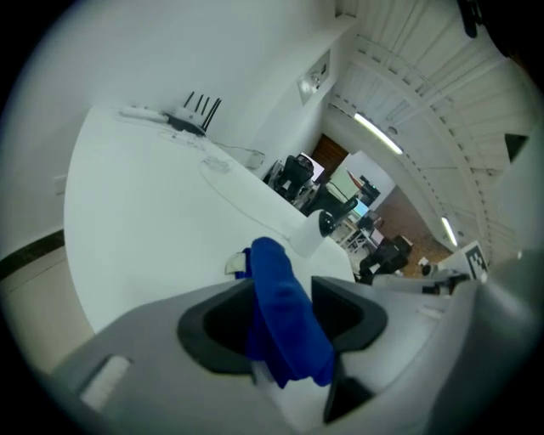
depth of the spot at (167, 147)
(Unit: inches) 11.2
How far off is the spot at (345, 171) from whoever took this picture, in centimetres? 127.9
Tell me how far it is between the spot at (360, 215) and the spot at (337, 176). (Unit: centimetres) 135.7
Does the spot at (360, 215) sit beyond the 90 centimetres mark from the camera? Yep
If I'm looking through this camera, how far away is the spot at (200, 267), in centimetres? 13.4
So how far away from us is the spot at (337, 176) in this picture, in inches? 51.8
